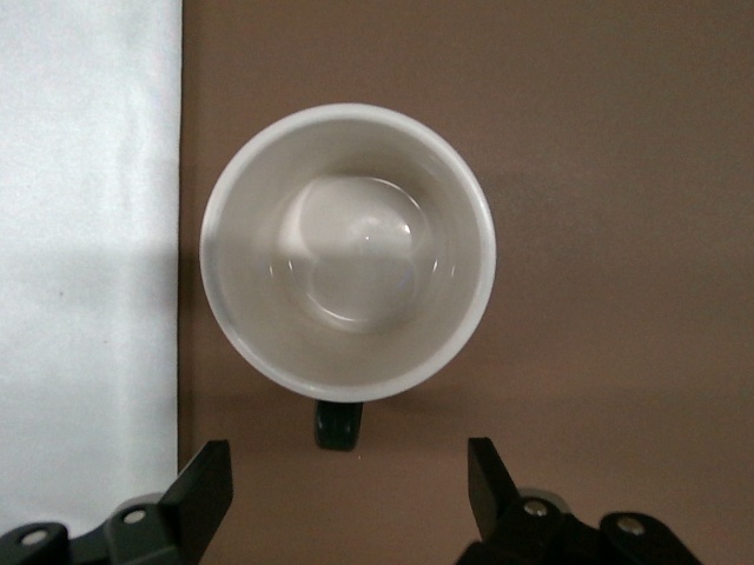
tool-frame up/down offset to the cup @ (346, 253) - 0.067 meters up
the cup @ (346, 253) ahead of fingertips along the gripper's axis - 0.072 meters
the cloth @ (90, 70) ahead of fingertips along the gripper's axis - 0.078 meters
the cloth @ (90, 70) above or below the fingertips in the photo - above
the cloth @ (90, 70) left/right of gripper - left
